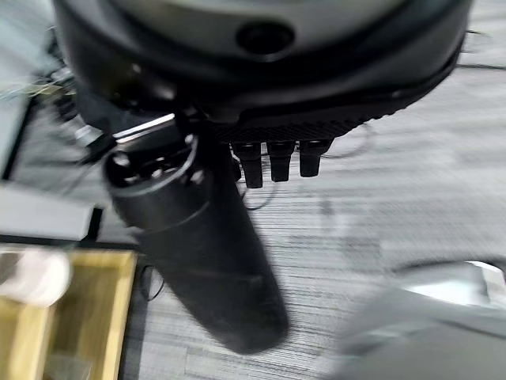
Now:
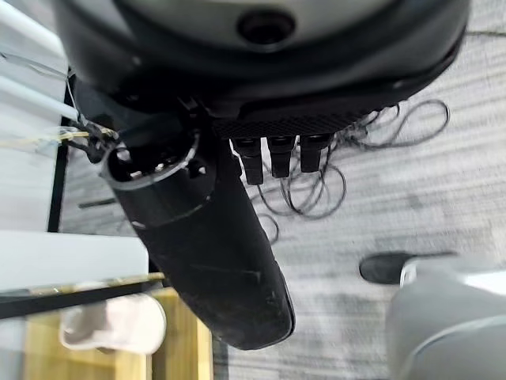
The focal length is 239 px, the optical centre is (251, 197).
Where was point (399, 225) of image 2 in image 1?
[300, 220]
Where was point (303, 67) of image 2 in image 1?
on the gripper
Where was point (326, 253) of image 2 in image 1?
hidden
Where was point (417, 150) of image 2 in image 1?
[326, 160]
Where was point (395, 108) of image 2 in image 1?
hidden
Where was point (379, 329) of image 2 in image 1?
hidden
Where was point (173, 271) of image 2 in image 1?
on the gripper
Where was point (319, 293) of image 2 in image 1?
hidden
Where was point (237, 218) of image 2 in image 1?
on the gripper
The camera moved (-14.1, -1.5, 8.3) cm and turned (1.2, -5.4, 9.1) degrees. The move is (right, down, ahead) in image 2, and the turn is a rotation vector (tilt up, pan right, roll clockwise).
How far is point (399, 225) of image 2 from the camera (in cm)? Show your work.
Same point in image 1: (300, 220)
Lens distortion: small
Corrected for the turn = (300, 220) rotated by (-1.2, 5.4, -9.1) degrees = (328, 216)
Disparity in x = 328 − 399 = -71 px
Pixels from centre = 328 − 251 = 77 px
Depth = (focal length × move right − pixels from centre × move ahead) / disparity = (239 × (-14.1) − 77 × 8.3) / (-71) = (-3369.9 − 639.1) / (-71) = -4009 / (-71) = 56.5 cm
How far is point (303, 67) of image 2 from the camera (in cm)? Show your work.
Same point in image 1: it moves with the camera, so can't triangulate
Estimated depth ≈ 4.6 cm
